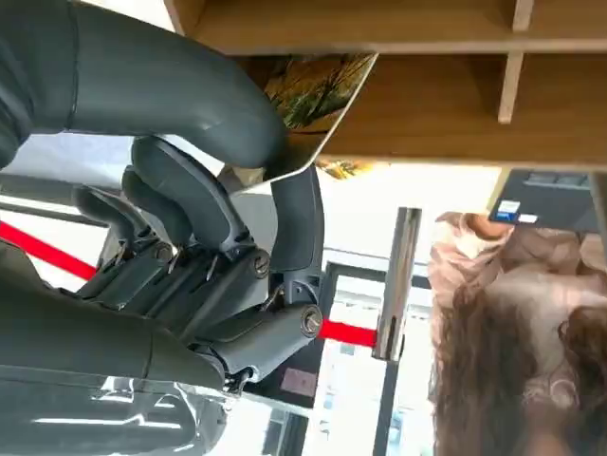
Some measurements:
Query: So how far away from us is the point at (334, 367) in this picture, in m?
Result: I'd estimate 3.40 m.
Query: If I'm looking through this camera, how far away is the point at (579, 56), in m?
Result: The camera is 0.13 m from the point at (579, 56).
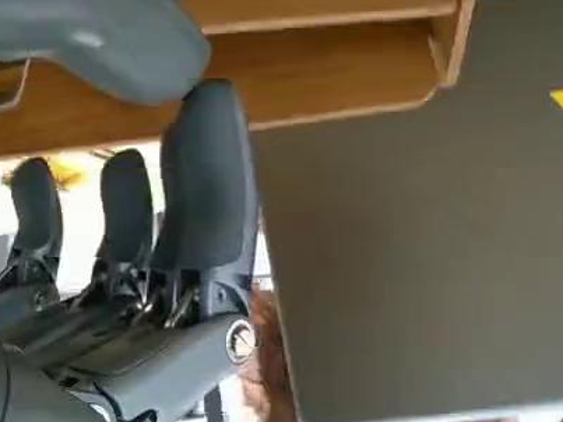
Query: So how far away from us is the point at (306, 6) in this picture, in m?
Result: I'd estimate 0.19 m.
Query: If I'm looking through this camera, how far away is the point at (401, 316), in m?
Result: The camera is 0.20 m from the point at (401, 316).
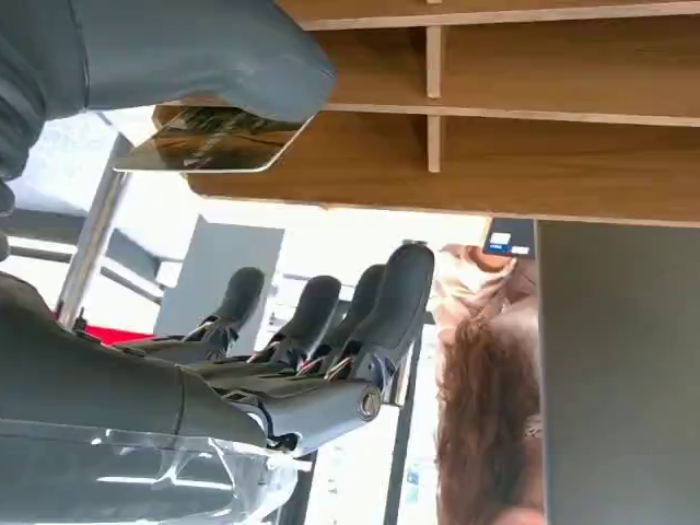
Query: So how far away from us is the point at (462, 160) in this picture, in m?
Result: I'd estimate 0.16 m.
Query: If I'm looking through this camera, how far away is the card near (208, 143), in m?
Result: The camera is 0.15 m from the card near (208, 143).
